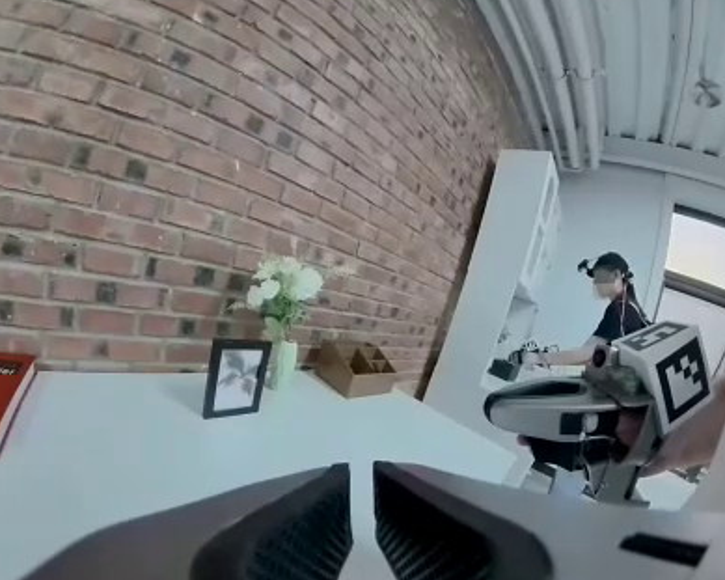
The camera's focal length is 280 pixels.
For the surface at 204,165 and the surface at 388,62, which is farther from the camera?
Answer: Looks like the surface at 388,62.
